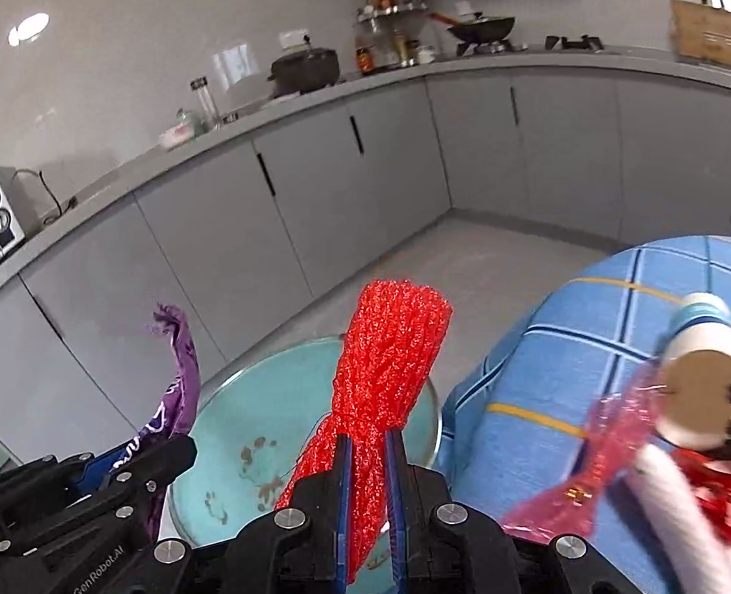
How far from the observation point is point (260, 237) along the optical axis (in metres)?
1.219

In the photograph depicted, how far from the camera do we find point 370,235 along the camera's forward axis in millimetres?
1539

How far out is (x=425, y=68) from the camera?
1.438 meters

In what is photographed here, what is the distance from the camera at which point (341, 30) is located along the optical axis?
177.2cm

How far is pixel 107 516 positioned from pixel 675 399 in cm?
24.7

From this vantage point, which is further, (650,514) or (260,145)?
(260,145)

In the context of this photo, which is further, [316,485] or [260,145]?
[260,145]

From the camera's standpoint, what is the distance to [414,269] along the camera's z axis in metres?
1.608

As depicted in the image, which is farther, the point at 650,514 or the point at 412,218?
the point at 412,218

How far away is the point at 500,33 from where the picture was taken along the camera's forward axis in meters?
1.339

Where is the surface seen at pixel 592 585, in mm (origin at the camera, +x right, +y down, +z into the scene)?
(42, 50, 47)

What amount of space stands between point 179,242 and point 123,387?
47.4 centimetres

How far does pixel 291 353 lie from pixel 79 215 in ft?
2.784

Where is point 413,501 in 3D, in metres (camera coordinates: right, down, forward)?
(0.011, 0.047, 0.081)

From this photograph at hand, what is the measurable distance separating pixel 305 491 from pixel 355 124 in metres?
1.433

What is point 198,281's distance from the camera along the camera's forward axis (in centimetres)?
110.9

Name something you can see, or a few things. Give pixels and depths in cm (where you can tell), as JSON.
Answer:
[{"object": "wrapper", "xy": [187, 377]}, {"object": "white paper roll", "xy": [702, 373]}, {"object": "blue checked cloth", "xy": [588, 342], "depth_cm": 24.6}, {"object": "red foam net", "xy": [387, 373]}, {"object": "white tube", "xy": [689, 556]}]

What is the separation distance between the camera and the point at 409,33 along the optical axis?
1927 millimetres
